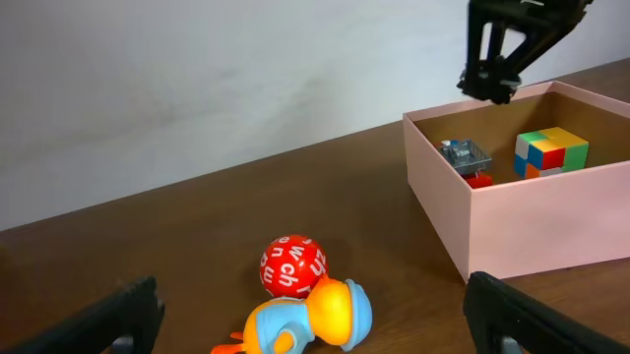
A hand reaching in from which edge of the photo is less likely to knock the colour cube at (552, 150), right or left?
Left

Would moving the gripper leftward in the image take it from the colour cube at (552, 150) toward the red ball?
Yes

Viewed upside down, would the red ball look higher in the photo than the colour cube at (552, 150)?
Yes

